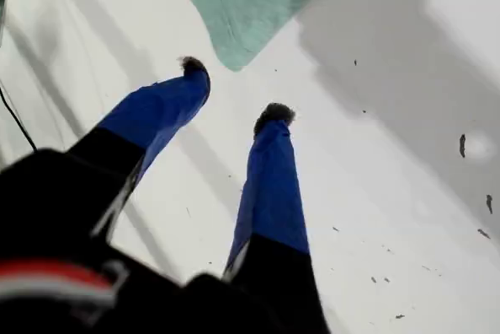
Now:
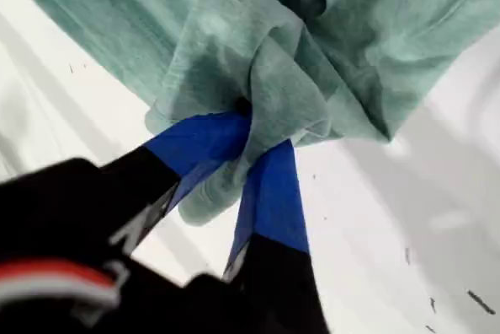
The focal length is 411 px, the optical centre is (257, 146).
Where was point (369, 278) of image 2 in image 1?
[429, 205]
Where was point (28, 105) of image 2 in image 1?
[63, 16]
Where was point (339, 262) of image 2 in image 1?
[393, 185]
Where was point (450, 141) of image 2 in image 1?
out of view
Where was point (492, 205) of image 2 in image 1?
out of view
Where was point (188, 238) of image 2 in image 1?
[218, 161]
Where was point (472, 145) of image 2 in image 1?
out of view
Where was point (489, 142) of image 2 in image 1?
out of view
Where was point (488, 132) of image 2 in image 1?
out of view
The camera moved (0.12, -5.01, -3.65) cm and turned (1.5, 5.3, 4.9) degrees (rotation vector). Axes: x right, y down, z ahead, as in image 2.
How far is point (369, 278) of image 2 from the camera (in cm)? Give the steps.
In image 1: (429, 205)
Lens distortion: small
Without the rotation = (429, 205) rotated by (-1.5, -5.3, -4.9) degrees = (391, 201)
Parallax in y = 201 − 278 = -77 px
Pixels from centre = 201 − 146 = 55 px
Depth = (focal length × move down − pixels from centre × move ahead) / parallax = (411 × (-5.01) − 55 × (-3.65)) / (-77) = (-2059.11 − (-200.75)) / (-77) = -1858.36 / (-77) = 24.1 cm
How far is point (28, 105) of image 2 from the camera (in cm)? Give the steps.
In image 1: (63, 16)
Lens distortion: small
Without the rotation = (63, 16) rotated by (-1.5, -5.3, -4.9) degrees = (5, 41)
Parallax in y = 41 − 105 = -64 px
Pixels from centre = 41 − 146 = -105 px
Depth = (focal length × move down − pixels from centre × move ahead) / parallax = (411 × (-5.01) − (-105) × (-3.65)) / (-64) = (-2059.11 − 383.25) / (-64) = -2442.36 / (-64) = 38.2 cm
